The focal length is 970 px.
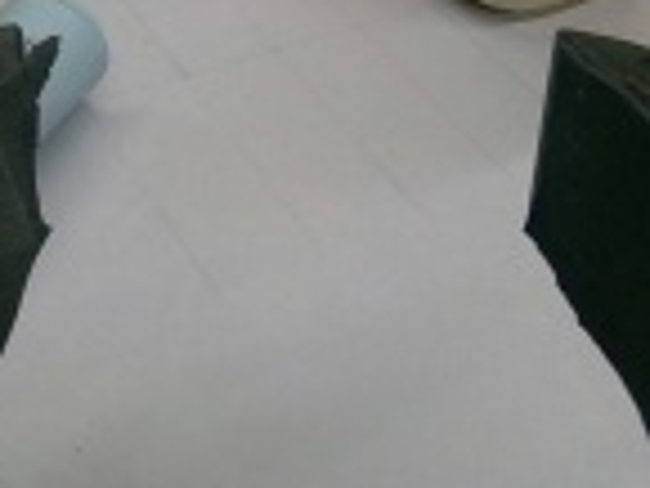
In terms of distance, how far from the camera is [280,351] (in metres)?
0.211

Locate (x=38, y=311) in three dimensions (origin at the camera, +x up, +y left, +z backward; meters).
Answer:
(-0.014, 0.062, -0.205)

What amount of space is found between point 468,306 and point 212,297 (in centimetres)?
5.9

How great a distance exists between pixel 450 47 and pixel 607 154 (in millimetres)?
199

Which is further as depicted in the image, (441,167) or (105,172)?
(441,167)

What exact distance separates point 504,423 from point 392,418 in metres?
0.024

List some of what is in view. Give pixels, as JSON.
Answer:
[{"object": "brush", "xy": [51, 69]}]

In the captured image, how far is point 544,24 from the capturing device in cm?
30.8

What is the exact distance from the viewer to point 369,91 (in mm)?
273

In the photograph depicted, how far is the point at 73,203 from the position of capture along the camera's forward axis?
0.226 m

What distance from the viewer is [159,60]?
0.871ft

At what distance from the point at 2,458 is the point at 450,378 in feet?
0.309

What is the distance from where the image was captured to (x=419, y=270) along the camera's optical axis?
0.233 m

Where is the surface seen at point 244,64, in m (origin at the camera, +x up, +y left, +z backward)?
(0.051, 0.023, -0.270)

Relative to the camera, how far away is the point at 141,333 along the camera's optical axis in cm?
20.7

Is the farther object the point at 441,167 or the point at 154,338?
the point at 441,167

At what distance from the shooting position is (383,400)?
208mm
